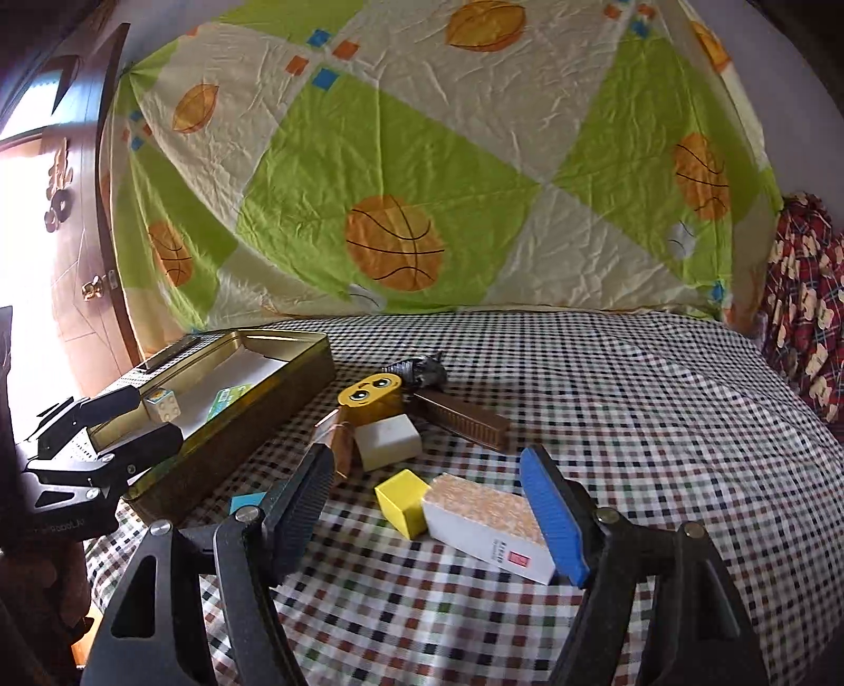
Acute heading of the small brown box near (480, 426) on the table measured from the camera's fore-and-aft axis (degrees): 46 degrees
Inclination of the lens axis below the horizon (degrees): 23 degrees
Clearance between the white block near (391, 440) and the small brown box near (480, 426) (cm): 2.3 cm
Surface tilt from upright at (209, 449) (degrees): 0 degrees
